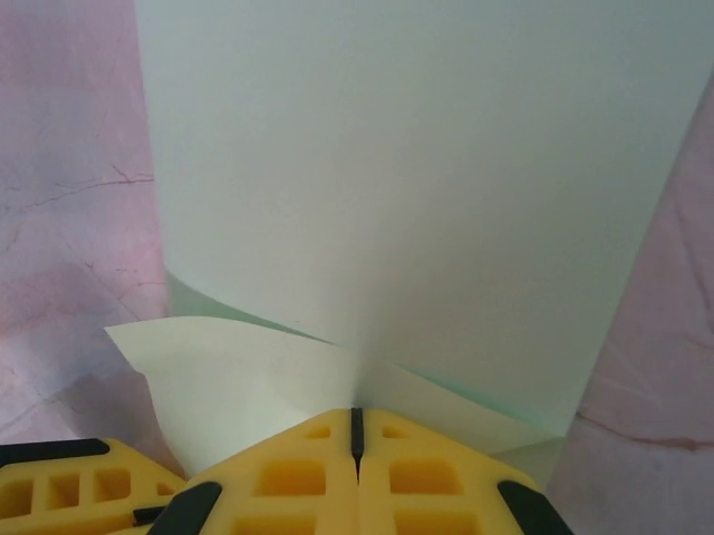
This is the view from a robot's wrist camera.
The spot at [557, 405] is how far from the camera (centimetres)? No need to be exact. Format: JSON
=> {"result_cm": 7}
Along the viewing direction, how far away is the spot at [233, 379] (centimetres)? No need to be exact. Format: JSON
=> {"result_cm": 11}
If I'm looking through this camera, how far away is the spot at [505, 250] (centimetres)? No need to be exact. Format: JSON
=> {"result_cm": 7}
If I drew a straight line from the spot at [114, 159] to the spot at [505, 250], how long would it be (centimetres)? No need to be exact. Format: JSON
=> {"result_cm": 10}
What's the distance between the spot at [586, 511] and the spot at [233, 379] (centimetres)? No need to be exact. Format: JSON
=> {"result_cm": 8}
